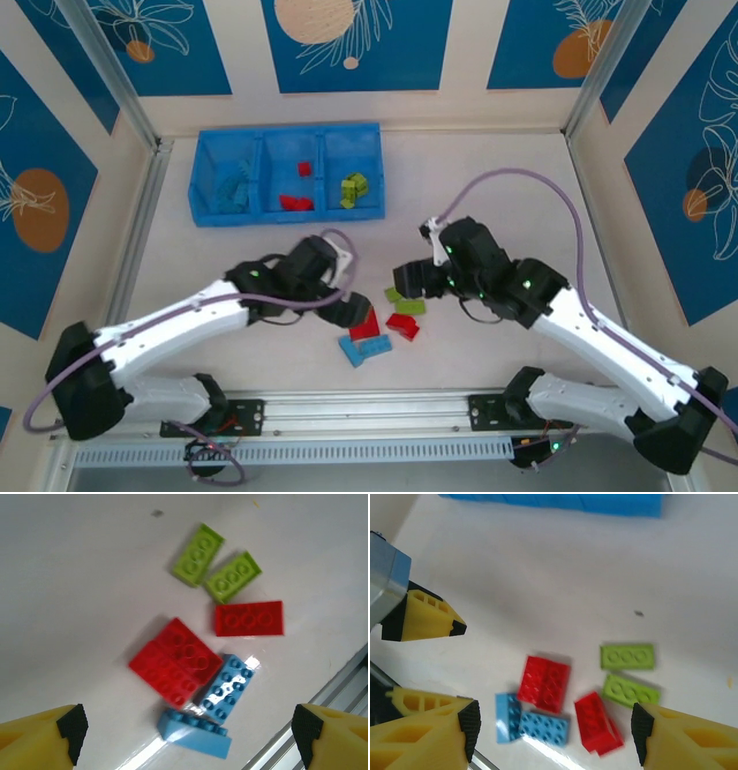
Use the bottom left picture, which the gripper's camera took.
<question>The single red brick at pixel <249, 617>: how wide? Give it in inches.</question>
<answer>approx. 1.3 inches</answer>
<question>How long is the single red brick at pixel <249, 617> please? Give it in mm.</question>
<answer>approx. 64 millimetres</answer>
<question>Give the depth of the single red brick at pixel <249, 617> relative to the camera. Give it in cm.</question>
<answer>approx. 21.9 centimetres</answer>
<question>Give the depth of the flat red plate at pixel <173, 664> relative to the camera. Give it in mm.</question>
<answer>approx. 208 millimetres</answer>
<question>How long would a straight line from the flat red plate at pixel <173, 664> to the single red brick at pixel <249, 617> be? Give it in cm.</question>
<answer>approx. 8.5 centimetres</answer>
